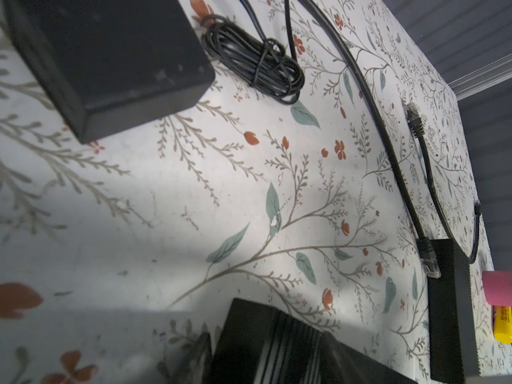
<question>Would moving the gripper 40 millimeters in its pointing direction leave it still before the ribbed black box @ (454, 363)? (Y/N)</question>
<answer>Y.</answer>
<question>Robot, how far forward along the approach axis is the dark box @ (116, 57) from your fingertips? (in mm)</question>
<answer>I'd say 20 millimeters.</answer>
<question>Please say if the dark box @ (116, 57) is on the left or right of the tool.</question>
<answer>It's left for the dark box @ (116, 57).</answer>
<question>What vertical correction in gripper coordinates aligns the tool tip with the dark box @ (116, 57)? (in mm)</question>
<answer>Go 94 millimeters up.</answer>
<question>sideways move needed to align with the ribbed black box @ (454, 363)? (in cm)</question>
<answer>Maybe 18.3 centimeters right.</answer>
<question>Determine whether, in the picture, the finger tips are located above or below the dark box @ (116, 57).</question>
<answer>The finger tips appear below the dark box @ (116, 57) in the picture.</answer>
